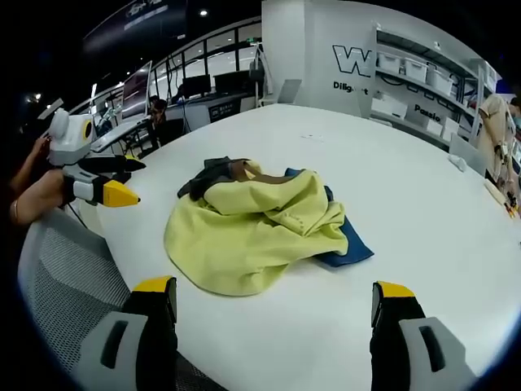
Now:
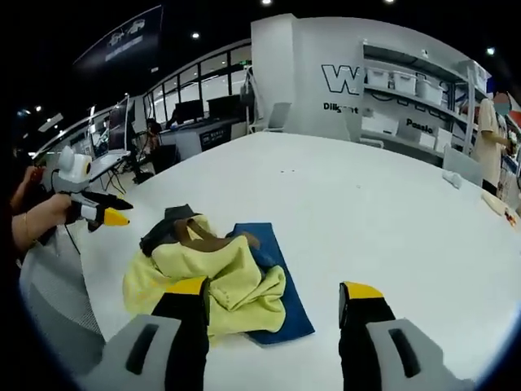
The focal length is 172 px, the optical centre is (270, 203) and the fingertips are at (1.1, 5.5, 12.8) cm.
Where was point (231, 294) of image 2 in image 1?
[304, 220]
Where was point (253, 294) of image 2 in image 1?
[321, 221]
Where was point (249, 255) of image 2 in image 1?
[321, 182]
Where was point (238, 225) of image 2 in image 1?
[290, 169]
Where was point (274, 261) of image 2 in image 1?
[331, 197]
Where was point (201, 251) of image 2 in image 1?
[270, 183]
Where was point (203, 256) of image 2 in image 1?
[273, 187]
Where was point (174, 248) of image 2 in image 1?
[236, 184]
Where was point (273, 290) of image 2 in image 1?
[336, 218]
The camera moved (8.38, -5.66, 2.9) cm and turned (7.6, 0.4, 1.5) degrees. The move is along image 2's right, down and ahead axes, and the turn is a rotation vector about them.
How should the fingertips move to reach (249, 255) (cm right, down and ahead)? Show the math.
In image 1: (321, 182)
Lens distortion: small
Without the rotation = (321, 182) rotated by (-7.6, -0.4, -1.5) degrees = (319, 204)
Parallax in x = 319 − 249 = 70 px
Pixels from centre = 319 − 270 = 49 px
Depth = (focal length × move right − pixels from centre × move ahead) ÷ parallax = (172 × 8.38 − 49 × 2.9) ÷ 70 = (1441.36 − 142.1) ÷ 70 = 1299.26 ÷ 70 = 18.6 cm
Right of the camera ≈ -2.3 cm
Down from the camera ≈ 5.8 cm
Offset = (right, down, depth) − fingertips = (-2.3, 5.8, 18.6) − (1.1, 5.5, 12.8) = (-3.4, 0.3, 5.8) cm
Between the fingers? no
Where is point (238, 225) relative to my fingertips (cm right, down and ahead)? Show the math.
In image 1: (290, 169)
Lens distortion: small
Without the rotation = (290, 169) rotated by (-7.6, -0.4, -1.5) degrees = (288, 192)
Parallax in x = 288 − 238 = 50 px
Pixels from centre = 288 − 270 = 18 px
Depth = (focal length × move right − pixels from centre × move ahead) ÷ parallax = (172 × 8.38 − 18 × 2.9) ÷ 50 = (1441.36 − 52.2) ÷ 50 = 1389.16 ÷ 50 = 27.8 cm
Right of the camera = (x − centre x) × depth ÷ focal length = (238 − 270) × 27.8 ÷ 172 = -5.2 cm
Down from the camera = (y − centre y) × depth ÷ focal length = (225 − 203) × 27.8 ÷ 172 = 3.6 cm
Offset = (right, down, depth) − fingertips = (-5.2, 3.6, 27.8) − (1.1, 5.5, 12.8) = (-6.3, -1.9, 15.0) cm
Between the fingers? no
